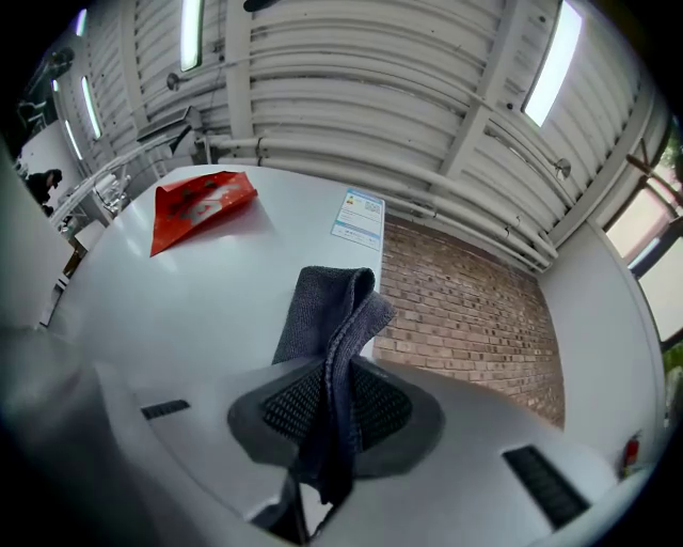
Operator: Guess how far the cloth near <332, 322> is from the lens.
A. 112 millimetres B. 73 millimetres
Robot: A
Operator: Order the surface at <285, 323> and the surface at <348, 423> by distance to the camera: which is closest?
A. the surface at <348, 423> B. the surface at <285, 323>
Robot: A
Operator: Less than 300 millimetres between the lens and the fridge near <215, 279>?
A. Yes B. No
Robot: A
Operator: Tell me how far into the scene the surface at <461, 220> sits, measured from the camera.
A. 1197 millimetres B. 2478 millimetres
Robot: A
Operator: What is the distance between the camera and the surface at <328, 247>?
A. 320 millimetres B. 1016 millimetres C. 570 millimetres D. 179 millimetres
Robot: D
